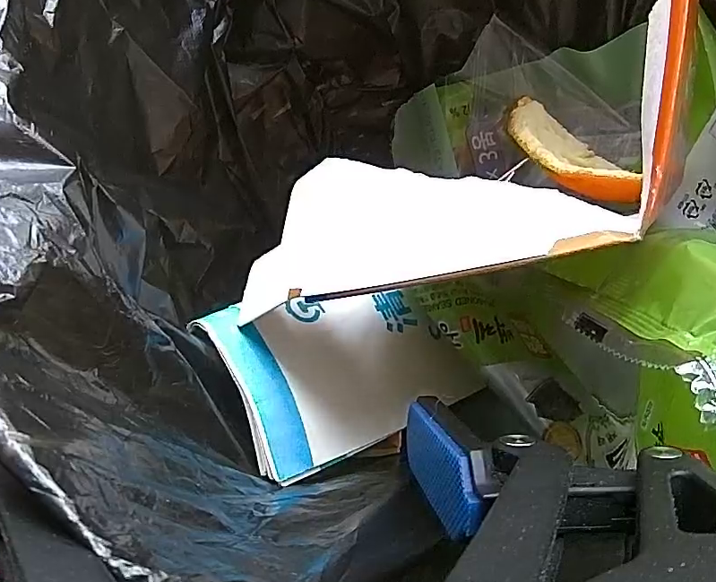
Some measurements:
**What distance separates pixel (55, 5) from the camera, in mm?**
Depth: 156 mm.

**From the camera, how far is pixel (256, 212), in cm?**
Depth: 26.6 cm.

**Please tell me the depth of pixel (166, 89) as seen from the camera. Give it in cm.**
It's roughly 21.9 cm from the lens.

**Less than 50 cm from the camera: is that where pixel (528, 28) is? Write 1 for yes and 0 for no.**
1

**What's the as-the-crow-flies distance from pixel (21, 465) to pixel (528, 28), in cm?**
Approximately 25.4 cm.

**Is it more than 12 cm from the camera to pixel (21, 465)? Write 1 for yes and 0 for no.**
0

